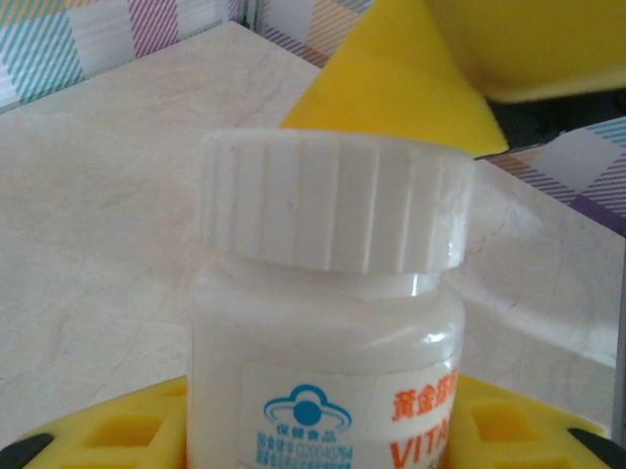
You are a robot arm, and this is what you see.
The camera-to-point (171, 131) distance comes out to 0.48 metres.
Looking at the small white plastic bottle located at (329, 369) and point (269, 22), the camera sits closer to the small white plastic bottle located at (329, 369).
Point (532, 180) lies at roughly 0.65 metres from the camera.
